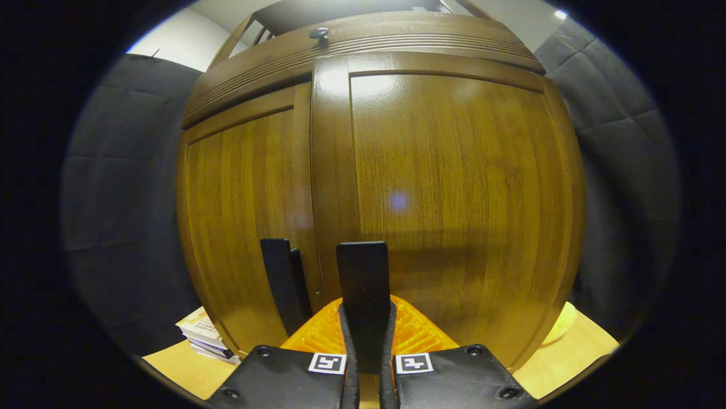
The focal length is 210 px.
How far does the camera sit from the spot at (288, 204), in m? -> 0.201m
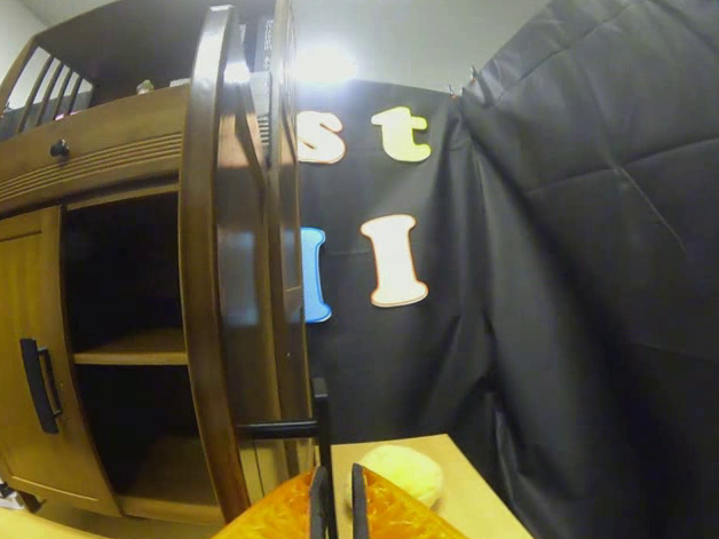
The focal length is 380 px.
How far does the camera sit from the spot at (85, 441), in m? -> 0.332m
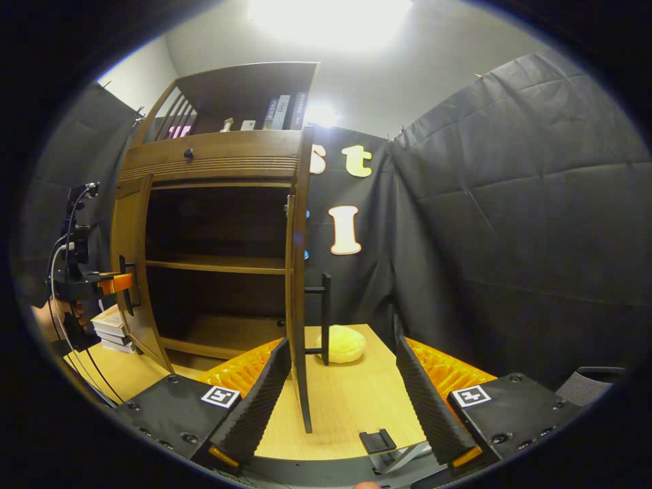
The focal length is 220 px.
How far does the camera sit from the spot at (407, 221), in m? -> 1.133m
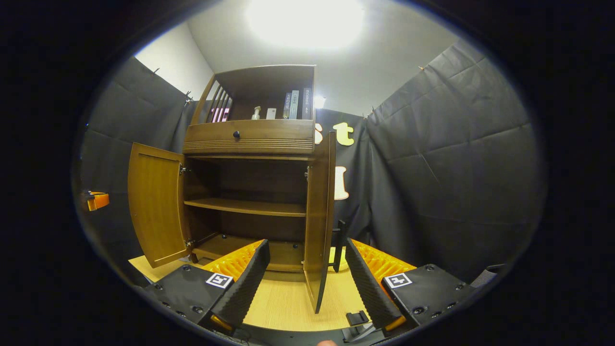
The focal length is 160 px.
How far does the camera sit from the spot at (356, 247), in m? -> 0.121m
